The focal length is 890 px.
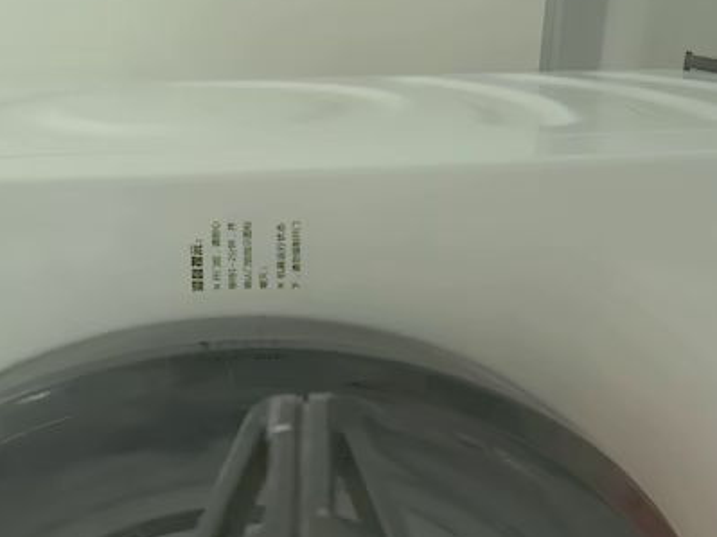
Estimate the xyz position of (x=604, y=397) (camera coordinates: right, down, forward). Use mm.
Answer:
(117, 61, 420)

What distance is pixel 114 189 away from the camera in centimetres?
35.0

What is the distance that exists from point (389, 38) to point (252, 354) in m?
0.62

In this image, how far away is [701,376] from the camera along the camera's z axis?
43.0 centimetres

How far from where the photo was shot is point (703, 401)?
17.04 inches

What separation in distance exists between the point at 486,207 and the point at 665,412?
0.461ft

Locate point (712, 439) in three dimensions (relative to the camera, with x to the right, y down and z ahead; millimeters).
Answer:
(177, 85, 439)

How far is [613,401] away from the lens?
42.2 cm

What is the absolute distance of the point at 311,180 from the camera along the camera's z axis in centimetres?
36.5

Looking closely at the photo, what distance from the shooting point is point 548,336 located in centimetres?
40.7

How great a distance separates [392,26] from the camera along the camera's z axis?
0.91m

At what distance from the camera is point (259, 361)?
344 millimetres

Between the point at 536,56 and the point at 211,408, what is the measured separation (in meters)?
0.69

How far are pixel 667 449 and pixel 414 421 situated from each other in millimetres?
149

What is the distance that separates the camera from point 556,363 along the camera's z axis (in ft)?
1.35

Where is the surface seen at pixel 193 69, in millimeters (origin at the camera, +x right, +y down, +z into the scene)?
(-157, -187, 881)
